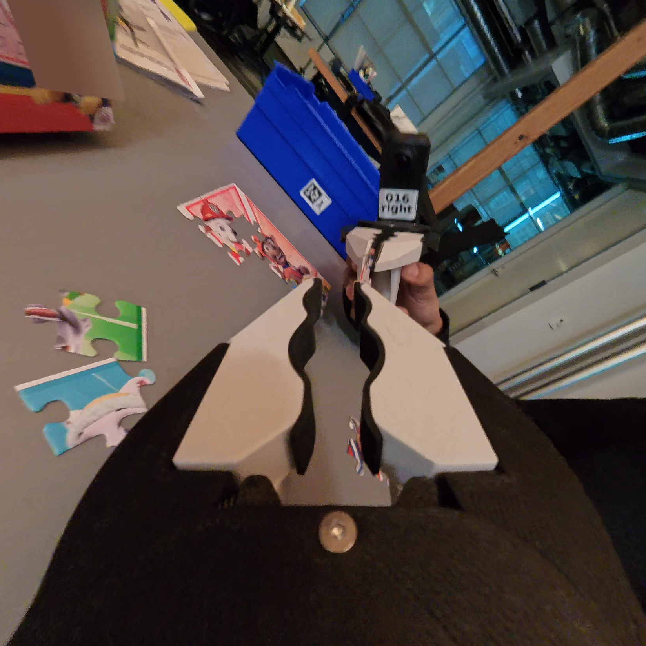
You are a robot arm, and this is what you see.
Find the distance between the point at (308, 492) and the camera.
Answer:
Approximately 0.213 m.
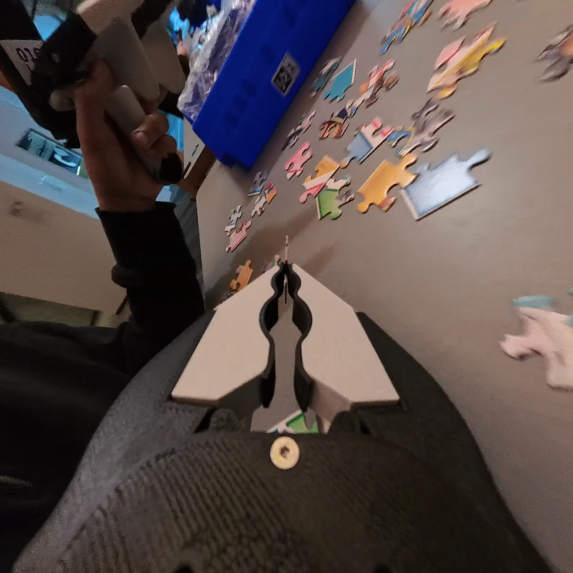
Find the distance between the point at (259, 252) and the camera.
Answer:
Approximately 0.302 m.
